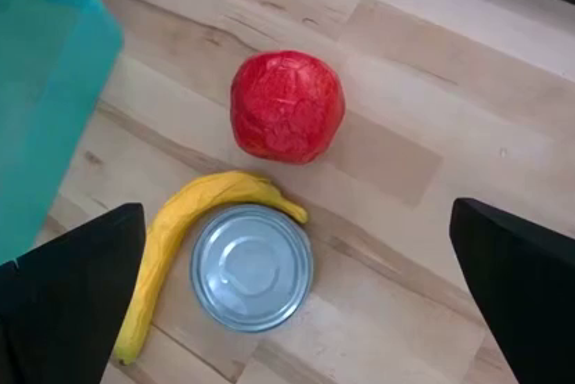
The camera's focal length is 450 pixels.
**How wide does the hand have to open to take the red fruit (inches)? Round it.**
3 inches

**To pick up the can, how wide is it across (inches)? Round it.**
3 inches

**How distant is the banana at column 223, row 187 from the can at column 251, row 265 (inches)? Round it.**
2 inches

